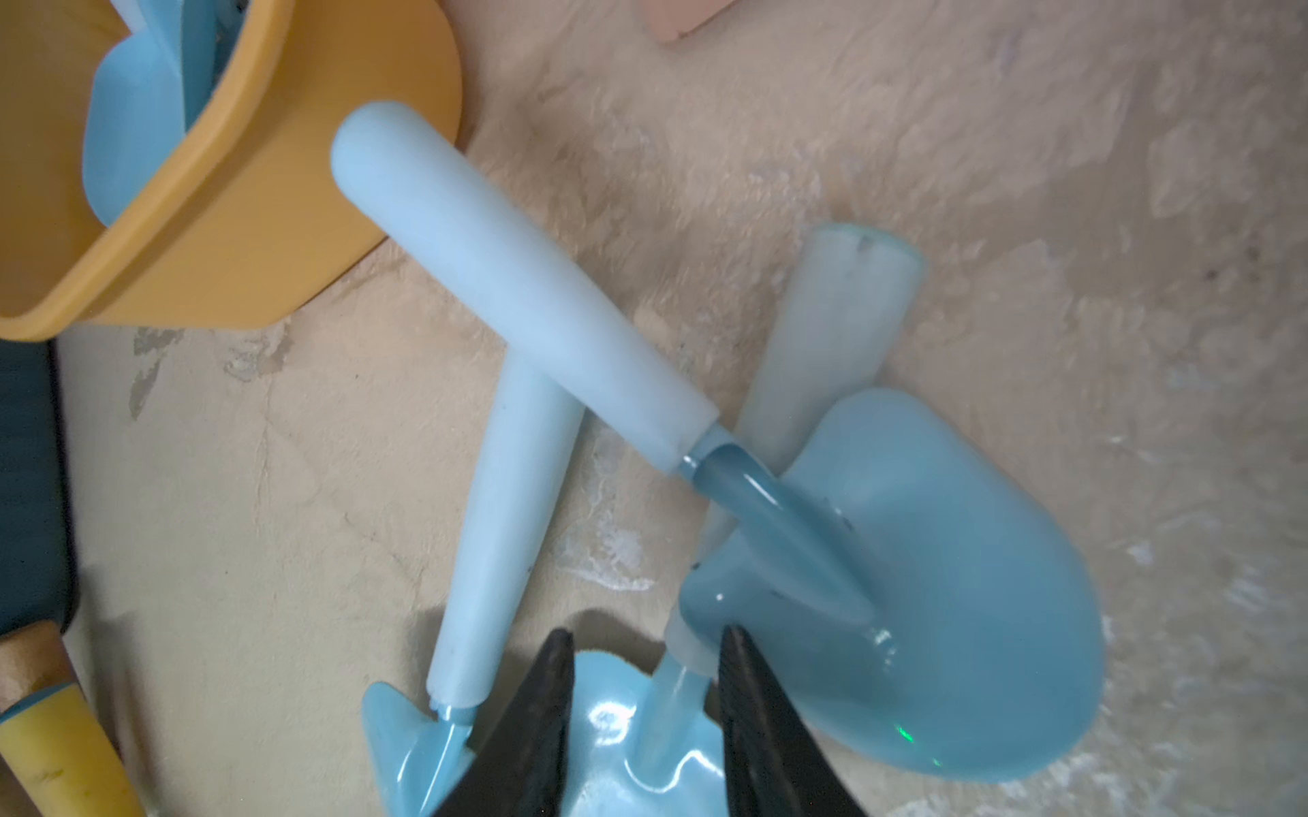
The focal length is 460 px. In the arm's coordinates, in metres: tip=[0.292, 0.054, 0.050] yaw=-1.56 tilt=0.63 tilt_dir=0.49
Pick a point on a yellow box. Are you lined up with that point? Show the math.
Yellow box: pixel (238, 231)
Spot straight below the gripper: (676, 630)
Offset right in the picture ≈ -0.111 m
Offset up in the picture ≈ 0.095 m
Picture right, in the arm's axes = (cos(yaw), sin(yaw)) = (cos(-1.56), sin(-1.56)) = (0.011, -1.000)
Picture up, in the arm's axes = (-sin(yaw), cos(yaw)) = (1.000, 0.011)
Move = offset right · picture right + offset up · picture up = -0.111 · (0.011, -1.000) + 0.095 · (1.000, 0.011) = (0.094, 0.112) m
Goal = tip + move = (0.292, 0.054) + (0.094, 0.112) = (0.386, 0.166) m
Distance to move = √(0.094² + 0.112²) = 0.146 m
Lined up (within 0.02 m)? 0.146 ≥ 0.02, so no
